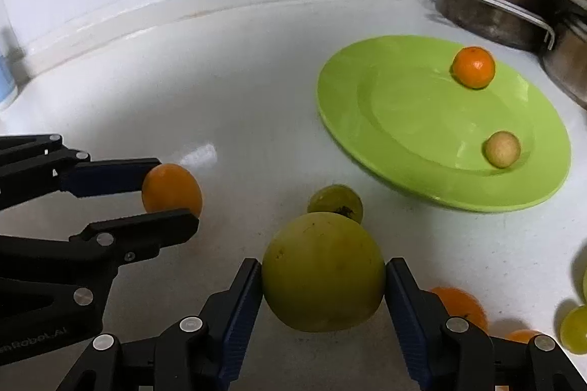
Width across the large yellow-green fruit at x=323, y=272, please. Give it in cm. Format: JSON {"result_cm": 4.4}
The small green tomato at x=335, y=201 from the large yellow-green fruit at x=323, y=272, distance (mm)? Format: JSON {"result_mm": 63}
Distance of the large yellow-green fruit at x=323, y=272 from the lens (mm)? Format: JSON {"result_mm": 98}
